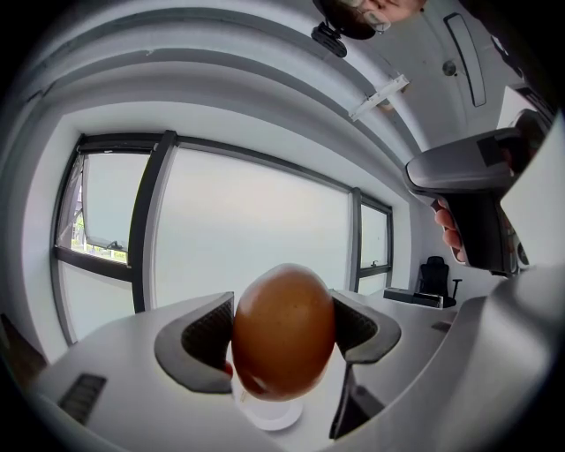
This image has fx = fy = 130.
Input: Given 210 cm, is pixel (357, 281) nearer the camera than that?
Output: Yes.
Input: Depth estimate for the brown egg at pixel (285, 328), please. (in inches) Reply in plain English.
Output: The depth of the brown egg at pixel (285, 328) is 2.5 in.
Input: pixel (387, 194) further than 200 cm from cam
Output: No.
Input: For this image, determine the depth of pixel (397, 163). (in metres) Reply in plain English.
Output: Relative to the camera, pixel (397, 163) sits at a depth of 1.059 m.
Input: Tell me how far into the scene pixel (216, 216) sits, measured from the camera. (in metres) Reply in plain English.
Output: From where the picture was taken, pixel (216, 216) is about 0.780 m away.
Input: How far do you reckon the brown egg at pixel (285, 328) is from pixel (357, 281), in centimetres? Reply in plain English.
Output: The brown egg at pixel (285, 328) and pixel (357, 281) are 143.5 cm apart.
